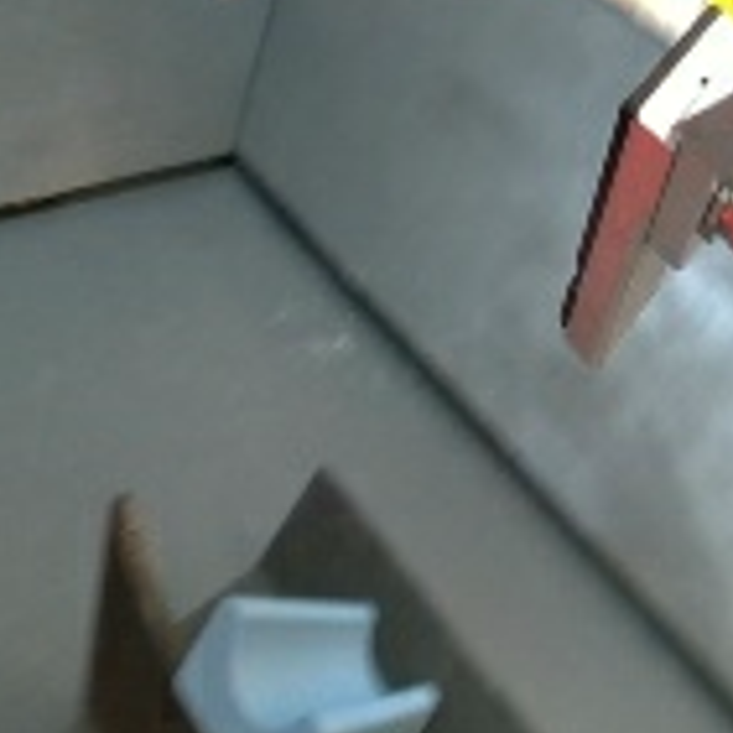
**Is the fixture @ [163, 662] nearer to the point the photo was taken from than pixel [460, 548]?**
yes

